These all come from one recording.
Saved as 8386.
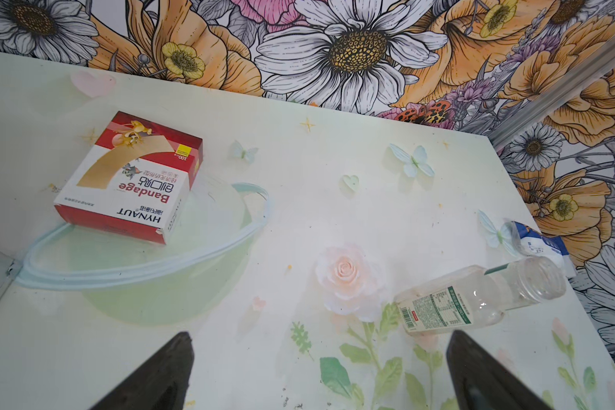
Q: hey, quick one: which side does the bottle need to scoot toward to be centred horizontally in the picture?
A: left
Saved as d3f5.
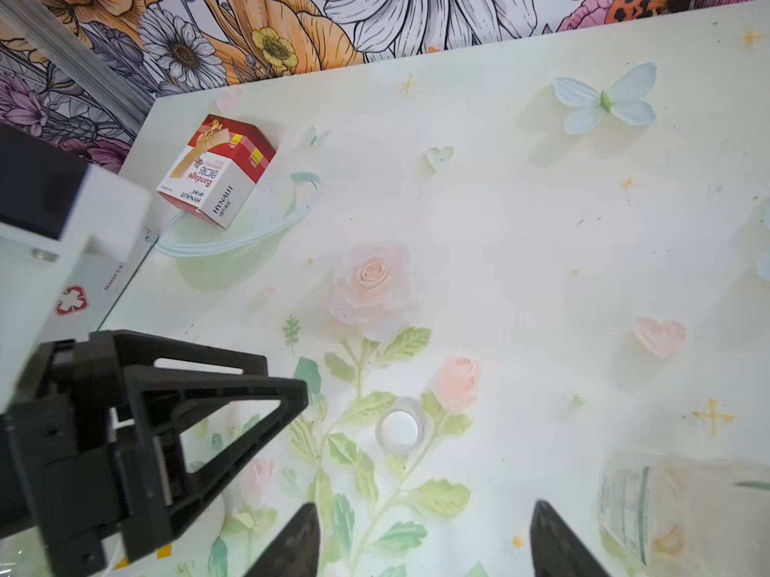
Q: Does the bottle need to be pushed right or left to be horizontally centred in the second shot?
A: left
